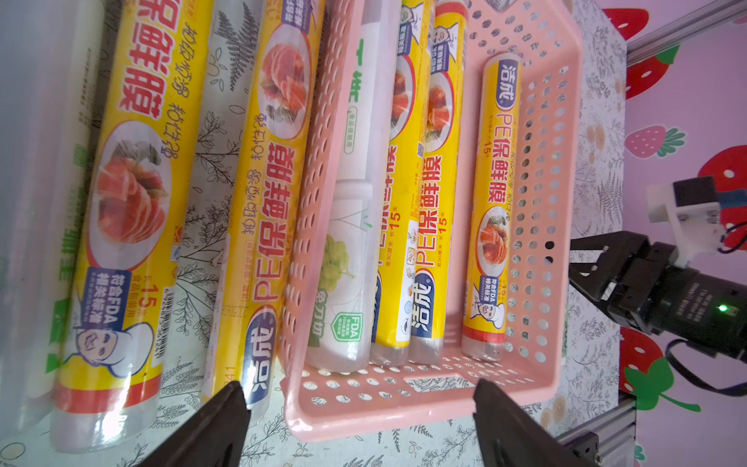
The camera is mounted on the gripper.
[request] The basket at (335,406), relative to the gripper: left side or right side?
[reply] left
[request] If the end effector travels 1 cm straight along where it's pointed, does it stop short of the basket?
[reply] Yep
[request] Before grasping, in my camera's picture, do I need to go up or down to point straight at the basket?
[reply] down
